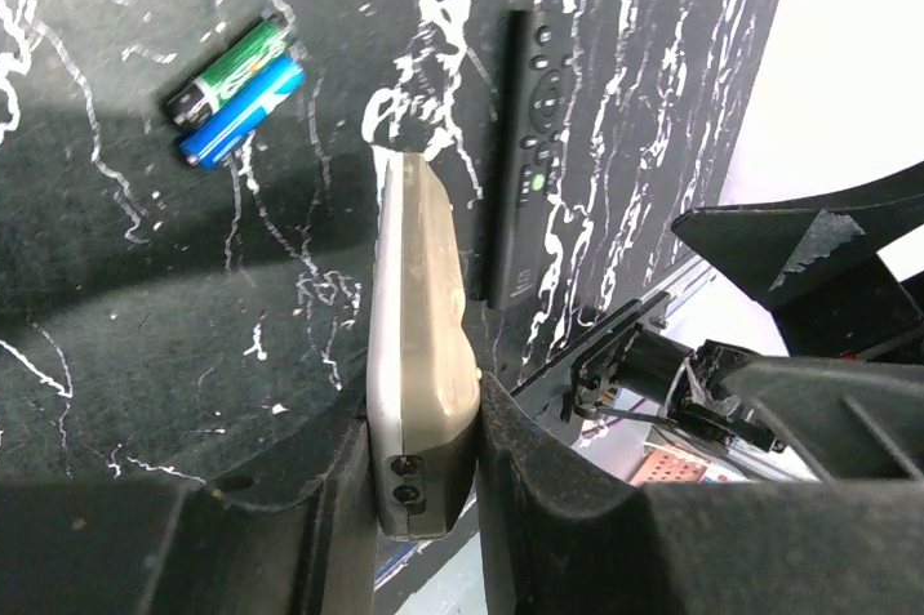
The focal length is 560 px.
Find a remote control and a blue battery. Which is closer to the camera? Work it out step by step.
Remote control: at (529, 166), depth: about 27.8 cm
Blue battery: at (207, 147), depth: about 15.7 cm
Compare the depths: 15.7 < 27.8
Closer to the camera: blue battery
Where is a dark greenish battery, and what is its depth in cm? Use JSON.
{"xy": [213, 87], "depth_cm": 15.3}
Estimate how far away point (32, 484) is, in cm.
3.4
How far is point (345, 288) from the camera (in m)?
0.234
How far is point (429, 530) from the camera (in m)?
0.115
